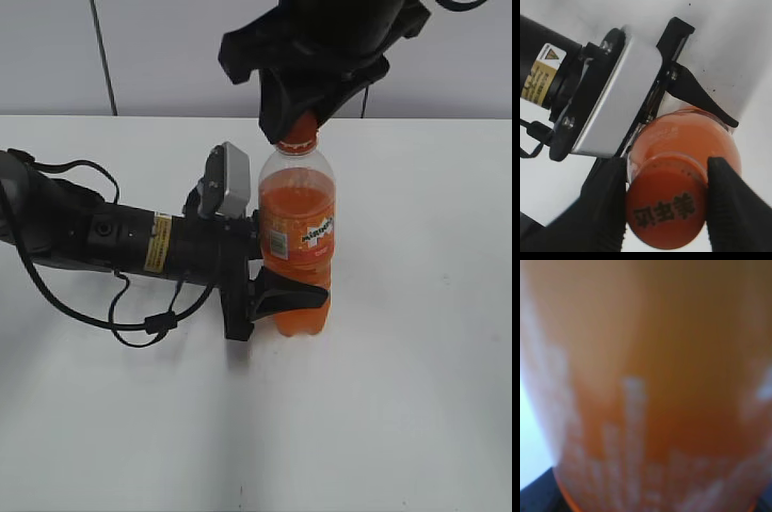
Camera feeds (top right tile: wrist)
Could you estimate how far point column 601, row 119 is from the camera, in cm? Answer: 16.6 centimetres from the camera.
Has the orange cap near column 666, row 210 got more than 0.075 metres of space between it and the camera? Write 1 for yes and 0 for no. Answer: 1
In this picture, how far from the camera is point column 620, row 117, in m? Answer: Roughly 0.170 metres from the viewpoint.
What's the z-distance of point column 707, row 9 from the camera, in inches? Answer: Looks like 13.2 inches.
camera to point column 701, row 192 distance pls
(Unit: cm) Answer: About 10.8 centimetres from the camera.
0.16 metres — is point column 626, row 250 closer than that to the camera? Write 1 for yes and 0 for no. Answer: 0
